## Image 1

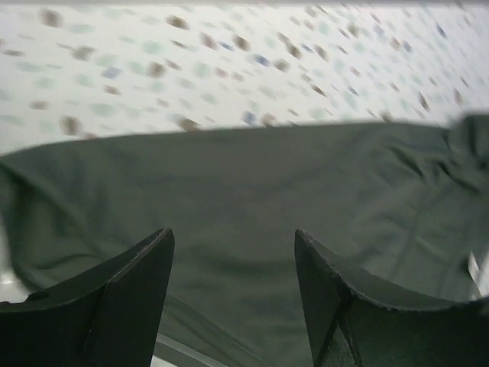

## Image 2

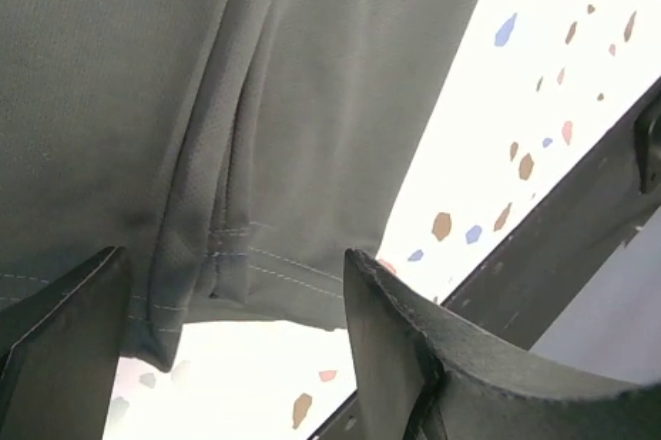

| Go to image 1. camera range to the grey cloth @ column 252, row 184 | 32.7cm |
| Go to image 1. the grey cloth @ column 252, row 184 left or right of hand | right |
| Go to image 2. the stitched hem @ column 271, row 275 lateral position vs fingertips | right: 1.0cm |
